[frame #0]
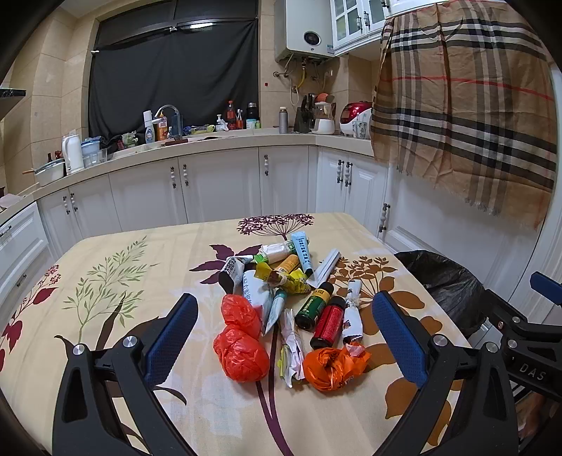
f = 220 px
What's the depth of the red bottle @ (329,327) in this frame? 20.0 cm.
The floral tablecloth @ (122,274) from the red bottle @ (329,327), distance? 34.4 cm.
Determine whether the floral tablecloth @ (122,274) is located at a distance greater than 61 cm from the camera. No.
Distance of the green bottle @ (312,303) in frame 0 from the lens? 23.0 cm.
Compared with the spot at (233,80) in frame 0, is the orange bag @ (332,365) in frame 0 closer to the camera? Yes.
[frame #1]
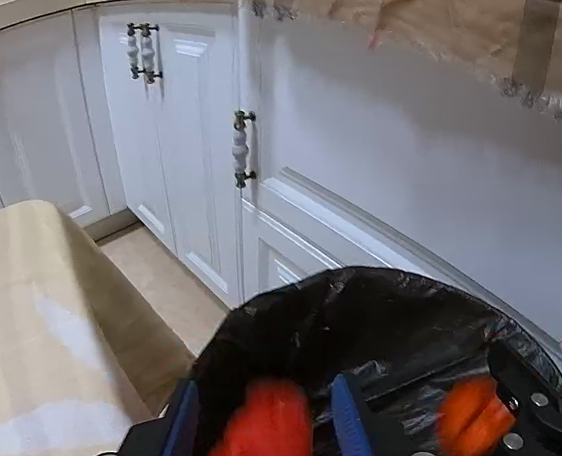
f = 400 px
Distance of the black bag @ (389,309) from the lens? 30.6 cm.
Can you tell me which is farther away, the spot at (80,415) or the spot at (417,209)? The spot at (417,209).
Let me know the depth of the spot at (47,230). 21.5 cm.
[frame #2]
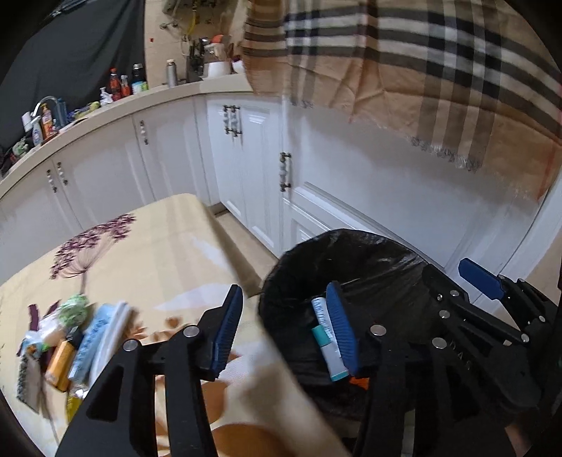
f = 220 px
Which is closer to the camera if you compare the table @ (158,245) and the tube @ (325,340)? The table.
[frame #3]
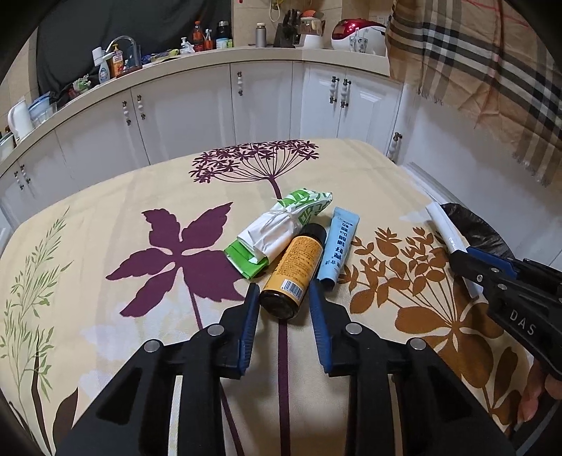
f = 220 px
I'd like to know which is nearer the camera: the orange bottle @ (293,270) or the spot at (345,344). The spot at (345,344).
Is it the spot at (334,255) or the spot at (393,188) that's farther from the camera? The spot at (393,188).
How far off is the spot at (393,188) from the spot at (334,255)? 13.8 cm.
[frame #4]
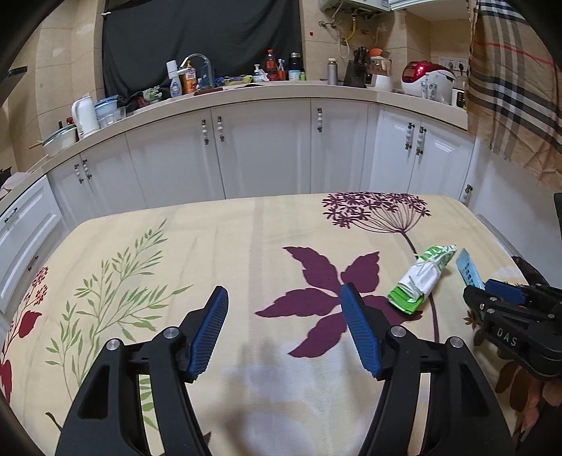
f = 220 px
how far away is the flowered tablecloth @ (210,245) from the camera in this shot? 23.1 cm.
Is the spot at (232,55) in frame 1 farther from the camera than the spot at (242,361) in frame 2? Yes.
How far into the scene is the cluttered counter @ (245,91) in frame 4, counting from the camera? 72.5 cm.
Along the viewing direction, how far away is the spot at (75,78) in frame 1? 85.8 cm.
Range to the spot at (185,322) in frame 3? 11.9 cm.
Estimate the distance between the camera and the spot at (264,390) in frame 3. 9.5 cm.
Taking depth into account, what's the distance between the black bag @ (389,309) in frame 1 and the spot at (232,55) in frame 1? 39.3 cm.
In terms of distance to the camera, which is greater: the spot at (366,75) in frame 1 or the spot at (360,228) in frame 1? The spot at (360,228) in frame 1.
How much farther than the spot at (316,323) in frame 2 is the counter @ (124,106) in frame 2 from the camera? 27.5 cm.
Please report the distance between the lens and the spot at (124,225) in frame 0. 100.3 cm.
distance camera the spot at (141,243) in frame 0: 39.3 cm.
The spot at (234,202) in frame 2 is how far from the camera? 102.2 cm.
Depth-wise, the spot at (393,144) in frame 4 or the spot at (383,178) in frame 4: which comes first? The spot at (393,144) in frame 4.
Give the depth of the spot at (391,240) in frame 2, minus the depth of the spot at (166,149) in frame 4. -50.1 cm.
